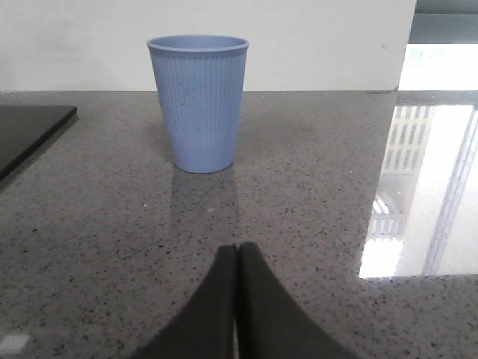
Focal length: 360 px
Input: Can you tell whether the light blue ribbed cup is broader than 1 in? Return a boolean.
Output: True
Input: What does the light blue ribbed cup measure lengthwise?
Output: About 4.9 in
